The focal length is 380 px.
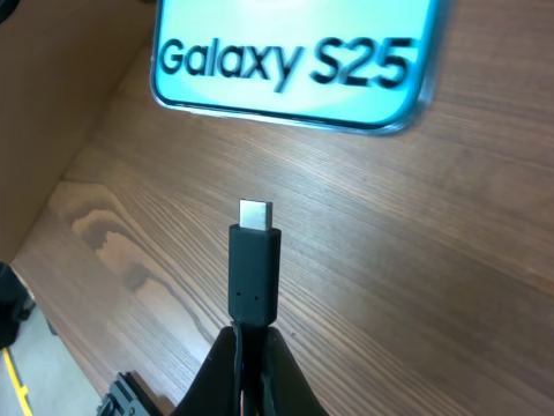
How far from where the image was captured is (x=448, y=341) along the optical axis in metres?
0.36

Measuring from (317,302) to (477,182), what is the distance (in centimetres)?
21.0

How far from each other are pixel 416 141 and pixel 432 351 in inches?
8.89

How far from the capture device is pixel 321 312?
0.42 meters

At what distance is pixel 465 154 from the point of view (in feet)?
1.35

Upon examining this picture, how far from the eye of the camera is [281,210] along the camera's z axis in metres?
0.48

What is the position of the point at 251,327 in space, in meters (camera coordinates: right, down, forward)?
(-0.007, 0.031, 0.096)

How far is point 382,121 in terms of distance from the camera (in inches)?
2.83

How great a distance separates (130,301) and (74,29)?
472 millimetres

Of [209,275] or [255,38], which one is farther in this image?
[209,275]

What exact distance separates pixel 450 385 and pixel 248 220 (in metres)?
0.34

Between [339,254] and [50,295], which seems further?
[50,295]

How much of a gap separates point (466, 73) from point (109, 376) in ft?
2.00

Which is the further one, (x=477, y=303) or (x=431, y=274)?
(x=431, y=274)

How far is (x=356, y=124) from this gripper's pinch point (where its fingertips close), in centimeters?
5.9

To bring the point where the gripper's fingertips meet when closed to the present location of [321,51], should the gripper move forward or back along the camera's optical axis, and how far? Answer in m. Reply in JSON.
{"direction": "back", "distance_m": 0.017}

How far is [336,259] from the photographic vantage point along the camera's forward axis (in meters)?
0.43

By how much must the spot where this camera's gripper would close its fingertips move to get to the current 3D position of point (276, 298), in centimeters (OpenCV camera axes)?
(0.6, -1.1, 0.4)

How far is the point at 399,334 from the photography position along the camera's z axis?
1.257 feet

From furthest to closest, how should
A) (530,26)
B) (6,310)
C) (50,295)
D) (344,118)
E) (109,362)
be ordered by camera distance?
(6,310) > (50,295) > (109,362) > (530,26) > (344,118)

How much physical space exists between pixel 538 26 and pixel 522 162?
0.532 feet

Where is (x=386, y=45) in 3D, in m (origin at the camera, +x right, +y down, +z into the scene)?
(0.020, -0.030, 0.071)

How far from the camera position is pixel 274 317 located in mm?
98

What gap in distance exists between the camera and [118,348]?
52.8 cm

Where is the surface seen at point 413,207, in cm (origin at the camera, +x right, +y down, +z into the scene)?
(14.8, -0.1, 41.7)

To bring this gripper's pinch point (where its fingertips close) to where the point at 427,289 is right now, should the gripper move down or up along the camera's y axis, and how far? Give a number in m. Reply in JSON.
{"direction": "down", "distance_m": 0.047}

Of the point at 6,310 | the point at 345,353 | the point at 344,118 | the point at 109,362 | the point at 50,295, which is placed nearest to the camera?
the point at 344,118
